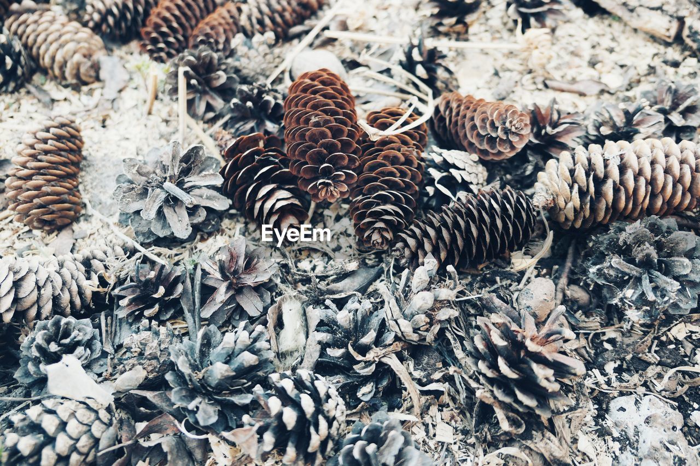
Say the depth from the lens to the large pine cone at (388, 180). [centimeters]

42.9 cm

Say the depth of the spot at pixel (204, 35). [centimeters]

51.4 cm

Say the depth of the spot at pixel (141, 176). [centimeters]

44.0 cm

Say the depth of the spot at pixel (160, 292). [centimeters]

41.4 cm

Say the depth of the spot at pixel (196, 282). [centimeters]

42.3 cm

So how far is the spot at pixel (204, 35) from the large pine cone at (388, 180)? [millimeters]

206 mm

